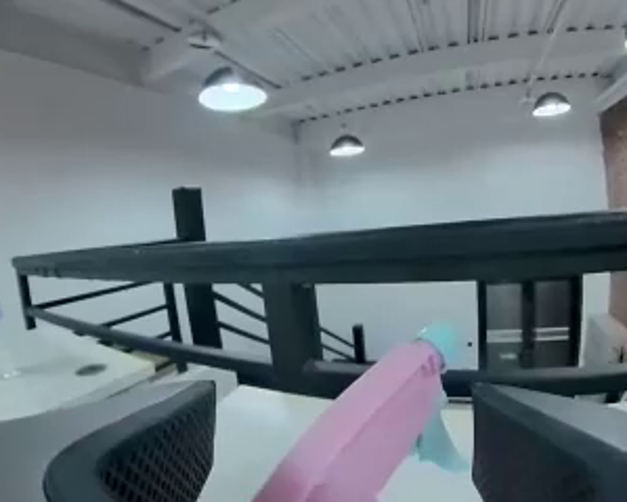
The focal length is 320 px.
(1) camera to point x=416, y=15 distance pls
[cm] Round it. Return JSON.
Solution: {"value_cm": 296}
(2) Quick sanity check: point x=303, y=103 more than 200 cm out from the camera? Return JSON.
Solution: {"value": true}
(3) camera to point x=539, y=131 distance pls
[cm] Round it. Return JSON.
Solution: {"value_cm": 438}
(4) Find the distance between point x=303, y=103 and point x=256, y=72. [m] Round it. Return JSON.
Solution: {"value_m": 0.89}
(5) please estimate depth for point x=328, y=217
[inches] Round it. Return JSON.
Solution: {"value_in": 237}
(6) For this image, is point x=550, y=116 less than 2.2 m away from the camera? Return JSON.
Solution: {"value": false}
